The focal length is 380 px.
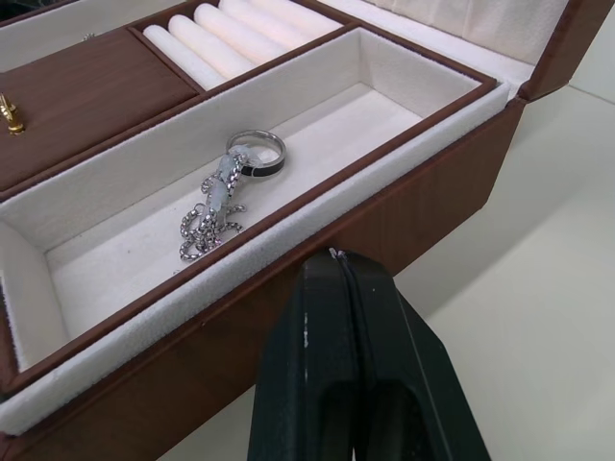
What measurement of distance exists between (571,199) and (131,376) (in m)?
0.173

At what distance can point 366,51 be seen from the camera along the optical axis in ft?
0.501

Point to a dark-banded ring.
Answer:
[265, 169]

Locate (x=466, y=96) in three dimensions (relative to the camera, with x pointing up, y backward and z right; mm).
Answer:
(39, -109, 46)

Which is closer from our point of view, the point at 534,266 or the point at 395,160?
the point at 395,160

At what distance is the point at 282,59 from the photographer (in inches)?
5.50

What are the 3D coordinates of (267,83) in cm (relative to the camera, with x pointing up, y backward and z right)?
(5.4, -13.8, -1.5)

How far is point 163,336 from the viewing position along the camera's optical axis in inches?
3.17

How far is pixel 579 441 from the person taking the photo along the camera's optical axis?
0.108m

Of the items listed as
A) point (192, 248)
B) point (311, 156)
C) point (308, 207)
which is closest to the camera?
point (308, 207)

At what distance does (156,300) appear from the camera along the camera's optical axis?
7.7cm

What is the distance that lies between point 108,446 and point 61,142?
9.7 centimetres

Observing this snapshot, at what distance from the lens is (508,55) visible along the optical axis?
13.2 cm

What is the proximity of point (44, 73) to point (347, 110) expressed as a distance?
0.130 metres

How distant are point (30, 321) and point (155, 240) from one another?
0.041m

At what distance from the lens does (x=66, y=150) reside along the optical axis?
12.4 centimetres

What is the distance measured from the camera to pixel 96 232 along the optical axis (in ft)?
0.429

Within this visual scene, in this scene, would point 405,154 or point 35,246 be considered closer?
point 405,154
